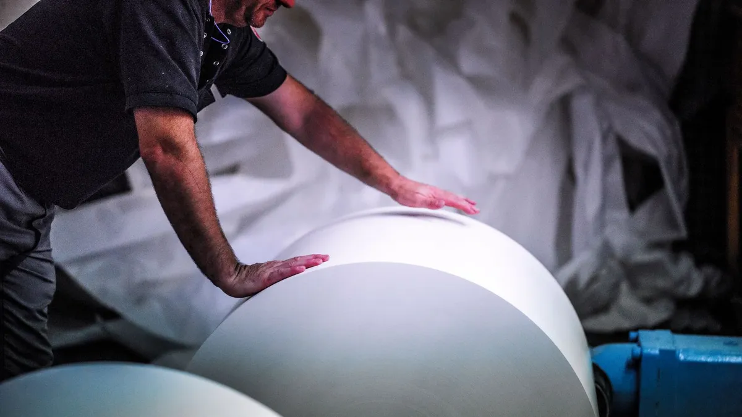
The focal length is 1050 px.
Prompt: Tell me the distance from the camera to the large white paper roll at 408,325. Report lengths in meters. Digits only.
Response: 1.90

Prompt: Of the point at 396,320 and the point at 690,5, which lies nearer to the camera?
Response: point at 396,320

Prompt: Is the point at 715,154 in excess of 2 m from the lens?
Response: yes

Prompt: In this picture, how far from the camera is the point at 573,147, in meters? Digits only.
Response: 2.75

